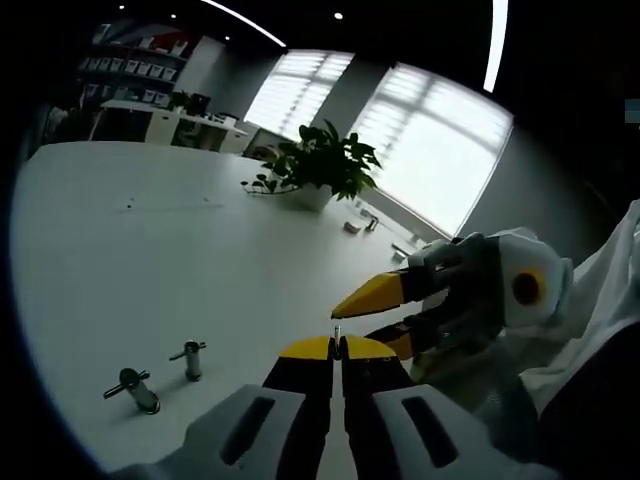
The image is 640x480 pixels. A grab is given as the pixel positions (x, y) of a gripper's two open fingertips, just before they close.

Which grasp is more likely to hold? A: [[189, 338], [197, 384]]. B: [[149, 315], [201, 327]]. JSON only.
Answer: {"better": "A", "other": "misses"}

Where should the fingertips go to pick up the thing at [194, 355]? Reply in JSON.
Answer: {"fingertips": [[181, 350], [204, 371]]}

